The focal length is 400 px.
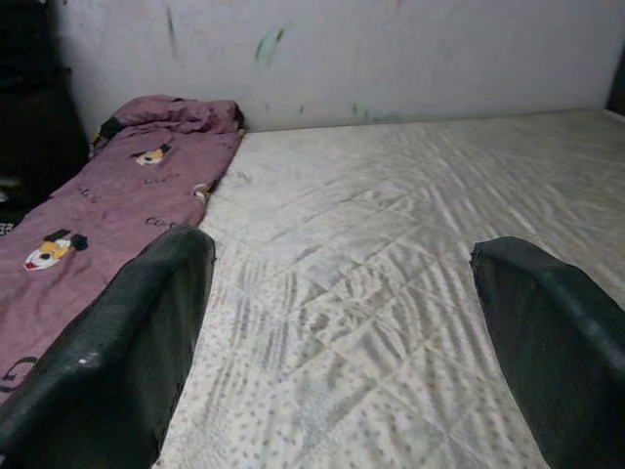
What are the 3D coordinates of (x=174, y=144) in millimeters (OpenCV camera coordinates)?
(-447, -277, 1277)

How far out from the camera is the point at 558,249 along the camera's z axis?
2.440 ft

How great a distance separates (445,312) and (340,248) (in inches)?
9.66

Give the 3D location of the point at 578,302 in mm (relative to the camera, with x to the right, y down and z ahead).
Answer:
(45, 12, 67)

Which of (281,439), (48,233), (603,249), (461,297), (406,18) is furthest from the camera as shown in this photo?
(406,18)

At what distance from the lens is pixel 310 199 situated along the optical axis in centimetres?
97.7

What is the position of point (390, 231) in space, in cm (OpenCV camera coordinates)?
(16.2, 0.2, 83.4)

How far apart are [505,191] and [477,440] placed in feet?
2.14

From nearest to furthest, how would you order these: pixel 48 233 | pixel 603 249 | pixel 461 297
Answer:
pixel 461 297 < pixel 603 249 < pixel 48 233

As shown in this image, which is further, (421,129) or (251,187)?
(421,129)

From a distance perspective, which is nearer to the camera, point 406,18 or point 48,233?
point 48,233

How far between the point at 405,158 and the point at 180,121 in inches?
30.17

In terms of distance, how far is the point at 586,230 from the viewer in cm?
79.3

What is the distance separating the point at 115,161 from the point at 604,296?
4.362ft

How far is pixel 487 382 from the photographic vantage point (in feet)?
1.70

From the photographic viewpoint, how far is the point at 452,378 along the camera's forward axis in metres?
0.53

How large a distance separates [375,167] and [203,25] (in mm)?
740

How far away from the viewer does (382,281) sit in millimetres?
703

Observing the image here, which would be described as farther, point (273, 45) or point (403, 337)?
point (273, 45)

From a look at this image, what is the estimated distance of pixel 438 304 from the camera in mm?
645

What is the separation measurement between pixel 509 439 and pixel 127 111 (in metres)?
1.41

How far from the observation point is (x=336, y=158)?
3.862 feet

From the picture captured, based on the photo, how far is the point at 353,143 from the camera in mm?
1275
